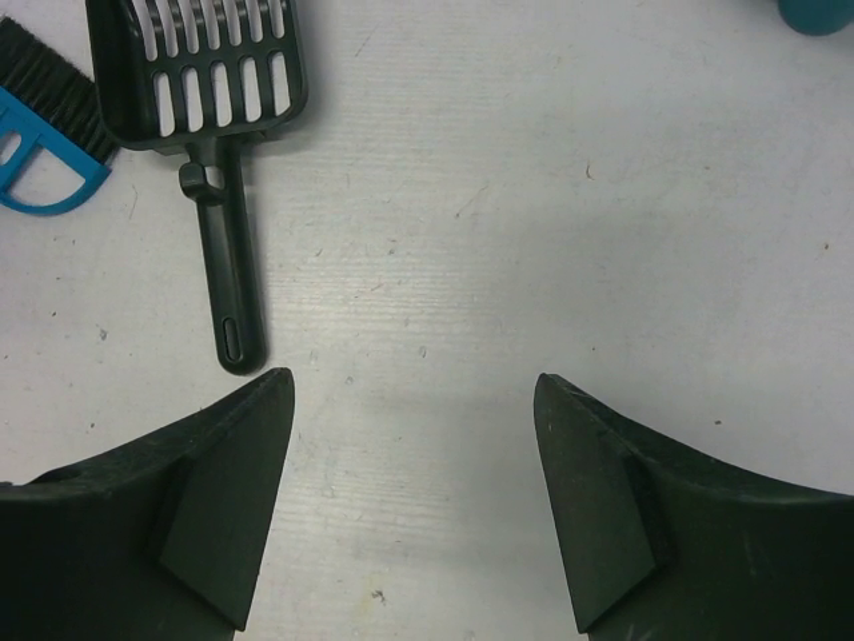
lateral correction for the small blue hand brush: left
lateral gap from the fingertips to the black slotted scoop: 11.5 centimeters left
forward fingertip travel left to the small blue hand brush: 18.4 centimeters
